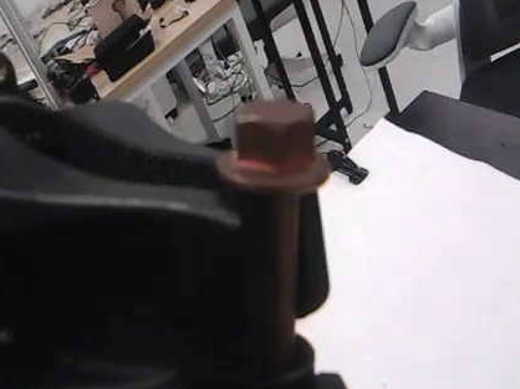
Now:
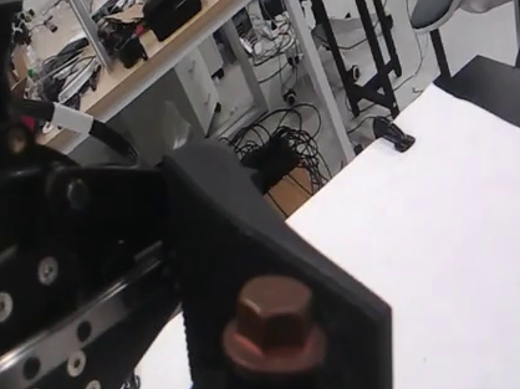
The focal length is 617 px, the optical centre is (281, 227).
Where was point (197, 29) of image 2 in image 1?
[150, 68]
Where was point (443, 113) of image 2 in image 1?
[394, 146]
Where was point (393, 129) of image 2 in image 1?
[347, 162]
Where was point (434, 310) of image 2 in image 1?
[393, 335]
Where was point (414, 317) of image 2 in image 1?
[374, 343]
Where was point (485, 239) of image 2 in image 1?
[439, 264]
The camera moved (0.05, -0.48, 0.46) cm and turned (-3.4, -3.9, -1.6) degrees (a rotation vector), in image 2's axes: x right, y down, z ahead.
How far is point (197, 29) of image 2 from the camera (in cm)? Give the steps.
Match in image 1: (150, 68)
Lens distortion: small
Without the rotation = (150, 68) rotated by (3.4, 3.9, 1.6) degrees = (196, 27)
Parallax in y = 27 - 29 = -2 px, too small to triangulate
Depth ≈ 122.8 cm
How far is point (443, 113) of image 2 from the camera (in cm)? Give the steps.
Match in image 1: (394, 146)
Lens distortion: small
Without the rotation = (394, 146) rotated by (3.4, 3.9, 1.6) degrees = (442, 111)
Parallax in y = 111 - 113 = -2 px, too small to triangulate
Depth ≈ 64.3 cm
